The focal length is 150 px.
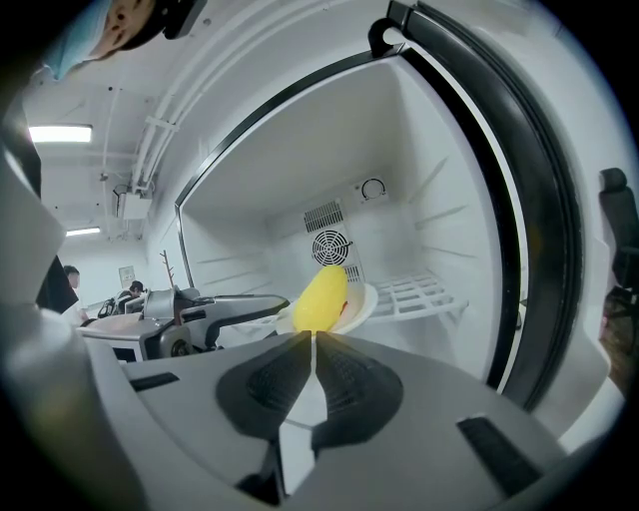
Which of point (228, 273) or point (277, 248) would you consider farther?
point (277, 248)

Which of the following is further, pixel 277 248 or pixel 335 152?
pixel 277 248

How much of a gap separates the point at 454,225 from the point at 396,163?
6.29 inches

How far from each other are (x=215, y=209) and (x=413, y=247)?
39.1 cm

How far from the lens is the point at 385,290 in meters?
0.21

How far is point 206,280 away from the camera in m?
0.23

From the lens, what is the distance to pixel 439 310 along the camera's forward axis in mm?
115

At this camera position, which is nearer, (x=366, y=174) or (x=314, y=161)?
(x=314, y=161)

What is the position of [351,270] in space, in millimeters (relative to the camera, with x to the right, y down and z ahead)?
(76, 33, 314)

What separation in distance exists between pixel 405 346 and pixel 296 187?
1.356ft

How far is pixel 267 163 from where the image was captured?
0.625 ft

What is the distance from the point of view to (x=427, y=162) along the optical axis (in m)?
0.12

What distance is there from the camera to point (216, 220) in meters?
0.28

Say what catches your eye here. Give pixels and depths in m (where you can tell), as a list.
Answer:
- fridge (450, 199): 0.101 m
- corn (320, 296)

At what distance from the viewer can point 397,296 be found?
17.7cm

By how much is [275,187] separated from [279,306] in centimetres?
21.9

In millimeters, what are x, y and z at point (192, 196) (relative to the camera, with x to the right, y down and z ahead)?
(-203, -97, 197)

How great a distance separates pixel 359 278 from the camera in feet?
1.02
